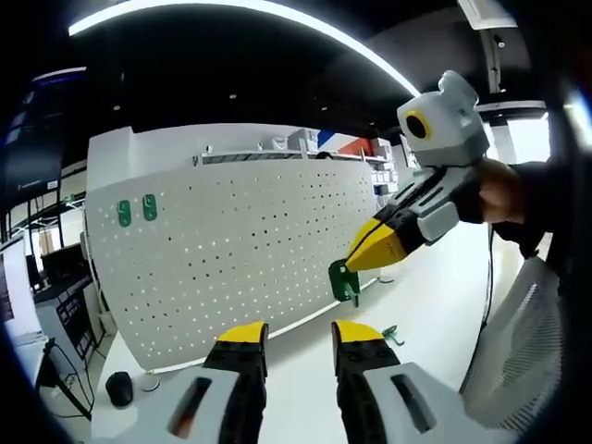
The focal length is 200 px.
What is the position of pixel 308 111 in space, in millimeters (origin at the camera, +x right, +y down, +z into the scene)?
(188, -2086, 2998)

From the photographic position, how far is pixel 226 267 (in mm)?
333

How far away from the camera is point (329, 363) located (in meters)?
0.279

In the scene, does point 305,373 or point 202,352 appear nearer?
point 305,373

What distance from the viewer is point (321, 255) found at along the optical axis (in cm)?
45.2

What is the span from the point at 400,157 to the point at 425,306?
5.764 metres

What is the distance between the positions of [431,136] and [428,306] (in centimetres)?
40.0

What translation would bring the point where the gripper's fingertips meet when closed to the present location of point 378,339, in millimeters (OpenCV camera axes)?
(40, 1, -49)

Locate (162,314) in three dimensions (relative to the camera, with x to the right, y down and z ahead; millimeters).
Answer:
(-242, 150, 264)

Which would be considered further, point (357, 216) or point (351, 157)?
point (351, 157)

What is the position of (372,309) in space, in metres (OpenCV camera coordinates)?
(0.180, 0.192, 0.421)

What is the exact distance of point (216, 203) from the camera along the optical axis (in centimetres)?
32.3

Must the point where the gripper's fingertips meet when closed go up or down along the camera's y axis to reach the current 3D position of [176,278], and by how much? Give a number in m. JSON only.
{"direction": "down", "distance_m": 0.034}

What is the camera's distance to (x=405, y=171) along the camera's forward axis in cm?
482.9

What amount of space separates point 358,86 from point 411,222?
11.445 feet

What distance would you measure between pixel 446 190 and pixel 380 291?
45.4 cm

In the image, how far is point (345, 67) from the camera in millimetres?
2038

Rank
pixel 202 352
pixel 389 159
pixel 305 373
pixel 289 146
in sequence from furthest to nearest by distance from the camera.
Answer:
pixel 389 159, pixel 289 146, pixel 202 352, pixel 305 373

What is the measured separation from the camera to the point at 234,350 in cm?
7.8

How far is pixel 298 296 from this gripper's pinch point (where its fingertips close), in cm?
31.1

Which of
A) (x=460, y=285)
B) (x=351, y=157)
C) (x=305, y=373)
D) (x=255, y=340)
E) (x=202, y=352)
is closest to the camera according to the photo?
(x=255, y=340)

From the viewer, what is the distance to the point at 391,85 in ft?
8.207

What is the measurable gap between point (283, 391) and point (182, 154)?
9.923 ft

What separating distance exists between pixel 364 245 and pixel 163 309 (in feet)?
1.115

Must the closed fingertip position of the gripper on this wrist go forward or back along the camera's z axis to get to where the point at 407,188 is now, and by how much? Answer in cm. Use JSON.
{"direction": "forward", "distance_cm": 3.8}

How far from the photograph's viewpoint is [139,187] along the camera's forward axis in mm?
243

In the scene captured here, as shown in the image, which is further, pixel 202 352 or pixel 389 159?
pixel 389 159
